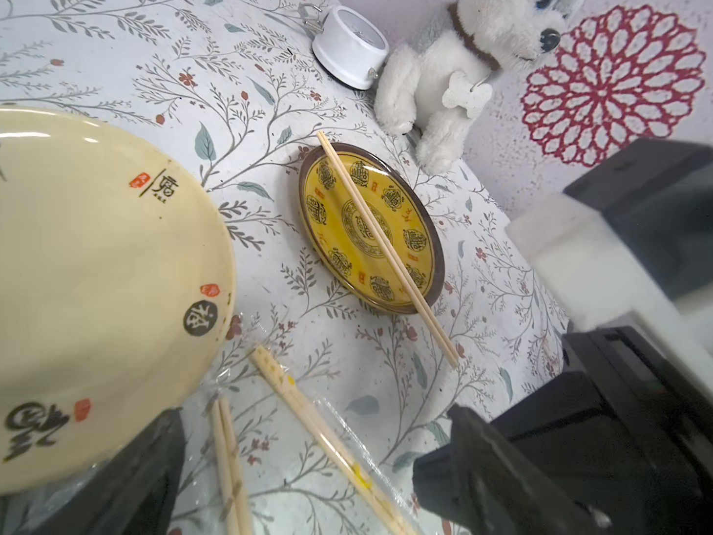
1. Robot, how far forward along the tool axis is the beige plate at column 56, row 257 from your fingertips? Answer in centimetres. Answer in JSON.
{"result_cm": 6.4}
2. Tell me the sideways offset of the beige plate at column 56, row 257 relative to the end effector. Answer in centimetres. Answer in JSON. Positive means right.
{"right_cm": -11.9}
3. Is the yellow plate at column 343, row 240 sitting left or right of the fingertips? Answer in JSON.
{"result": "right"}
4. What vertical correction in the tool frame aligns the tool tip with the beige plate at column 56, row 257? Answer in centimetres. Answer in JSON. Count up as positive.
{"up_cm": 1.5}
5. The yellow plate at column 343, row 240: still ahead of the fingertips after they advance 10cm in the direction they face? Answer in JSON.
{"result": true}
